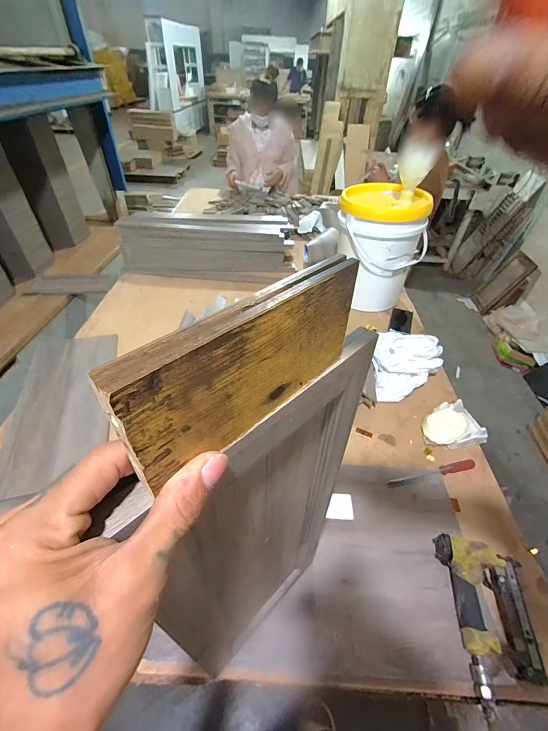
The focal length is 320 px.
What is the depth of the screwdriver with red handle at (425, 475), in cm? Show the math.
Edge pixels: (387, 484), (475, 463)
Actual size ~ 21.3 cm
Apparent size = sqrt((475 - 387)**2 + (484 - 463)**2) = 90 px
Depth = focal length * actual size / apparent size = 320 * 21.3 / 90 = 75.7 cm
